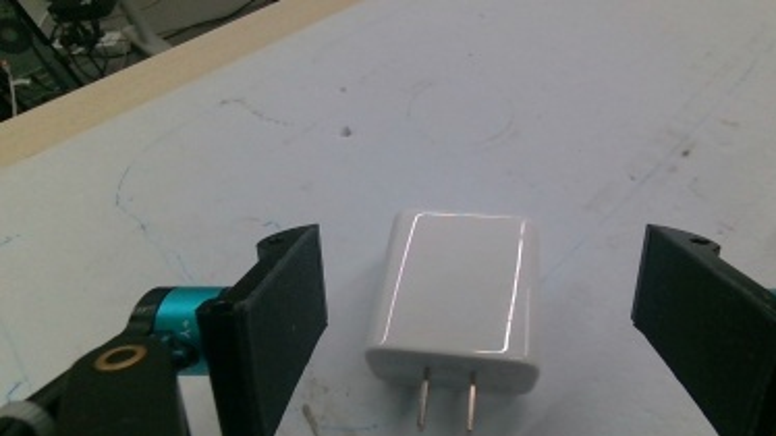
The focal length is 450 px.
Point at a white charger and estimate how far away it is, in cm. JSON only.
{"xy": [457, 300], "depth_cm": 12.5}
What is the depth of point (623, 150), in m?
0.196
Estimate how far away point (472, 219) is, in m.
0.141
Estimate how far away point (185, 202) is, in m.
0.186
